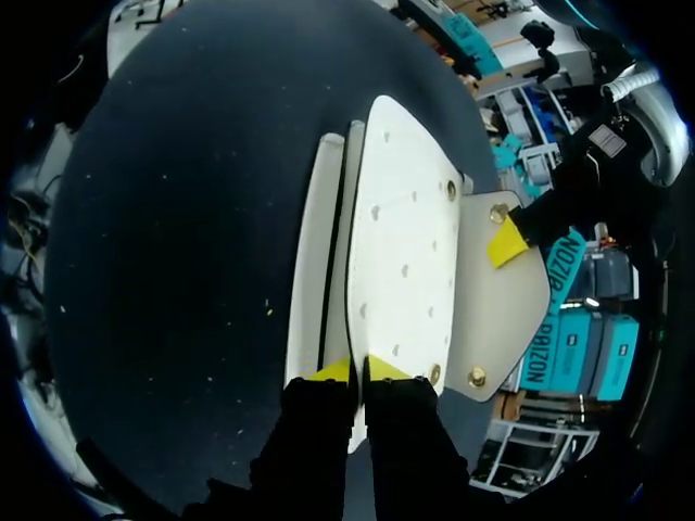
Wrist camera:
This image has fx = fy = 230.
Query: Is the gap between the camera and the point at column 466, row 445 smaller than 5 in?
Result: no
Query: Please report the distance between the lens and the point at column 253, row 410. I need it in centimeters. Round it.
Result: 11 cm
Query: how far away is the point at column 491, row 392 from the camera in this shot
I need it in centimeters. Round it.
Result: 15 cm
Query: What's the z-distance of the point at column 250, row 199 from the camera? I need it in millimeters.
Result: 120 mm
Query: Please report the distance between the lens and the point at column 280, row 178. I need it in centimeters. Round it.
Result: 13 cm
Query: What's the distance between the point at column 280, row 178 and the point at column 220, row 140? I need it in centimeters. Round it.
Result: 5 cm
